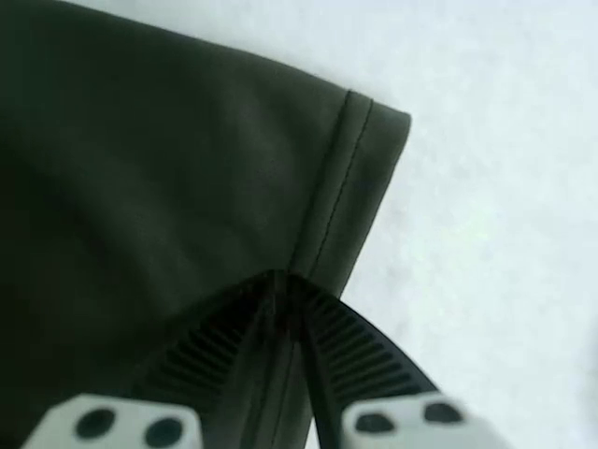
For this image, determine the depth of the point at x=510, y=40. Use millimetres. Roughly is fine. Answer in a sentence.

The point at x=510, y=40 sits 122mm from the camera.

distance camera the point at x=184, y=74
Use millimetres. Roughly is fine. Answer in a sentence.

The point at x=184, y=74 appears at a camera distance of 119mm.

For this image, determine the depth of the point at x=233, y=181. Use millimetres. Roughly is fine. Answer in a sentence.

The camera is separated from the point at x=233, y=181 by 123mm.

Estimate the camera's range to the point at x=190, y=227. Use millimetres. Roughly is fine. Answer in a sentence.

The estimated depth of the point at x=190, y=227 from the camera is 124mm.

How far away from the viewer does the point at x=87, y=86 sit? Use millimetres. Roughly is fine. Answer in a sentence.

Along the camera's viewing axis, the point at x=87, y=86 is 119mm out.

distance from the point at x=87, y=86 to the point at x=233, y=181? Use millimetres. Roughly is fine. Answer in a sentence.

Taking depth into account, the point at x=87, y=86 and the point at x=233, y=181 are 48mm apart.

Need depth of the point at x=280, y=98 from the camera. Use millimetres. Roughly is fine. Answer in a sentence.

The distance from the camera to the point at x=280, y=98 is 120mm.

What's the range from the camera to the point at x=237, y=171? Use millimetres. Roughly is fine. Answer in a sentence.

The estimated depth of the point at x=237, y=171 from the camera is 122mm.

